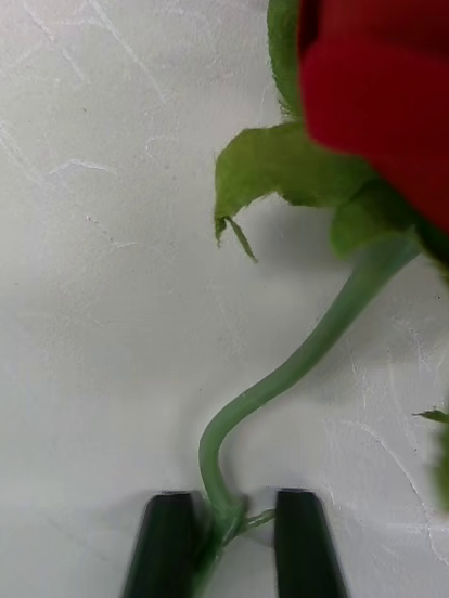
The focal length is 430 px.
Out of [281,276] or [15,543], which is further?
[15,543]

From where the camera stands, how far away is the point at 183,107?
76mm

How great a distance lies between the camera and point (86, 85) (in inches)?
2.98

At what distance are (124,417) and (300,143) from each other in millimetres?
67

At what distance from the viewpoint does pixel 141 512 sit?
0.10m

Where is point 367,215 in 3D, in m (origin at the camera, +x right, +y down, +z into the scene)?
(0.024, -0.014, 0.071)

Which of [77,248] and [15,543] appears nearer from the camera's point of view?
[77,248]

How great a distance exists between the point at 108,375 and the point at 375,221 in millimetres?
62

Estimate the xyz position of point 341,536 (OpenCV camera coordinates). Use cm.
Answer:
(2.8, 5.7, 10.1)

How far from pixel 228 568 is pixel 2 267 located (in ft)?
0.29

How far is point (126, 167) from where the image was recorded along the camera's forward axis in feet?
0.26

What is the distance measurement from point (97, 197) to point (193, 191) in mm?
19

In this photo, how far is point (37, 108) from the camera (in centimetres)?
7.7

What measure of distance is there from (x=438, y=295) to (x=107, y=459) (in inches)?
3.14

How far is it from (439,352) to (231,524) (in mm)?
60

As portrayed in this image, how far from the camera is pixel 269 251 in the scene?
0.08 metres

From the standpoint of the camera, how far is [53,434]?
9.7 centimetres

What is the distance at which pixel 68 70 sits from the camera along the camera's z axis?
0.247ft

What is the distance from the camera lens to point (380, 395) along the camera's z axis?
0.295ft

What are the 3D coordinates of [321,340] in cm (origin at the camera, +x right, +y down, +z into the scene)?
(2.0, 0.8, 8.7)
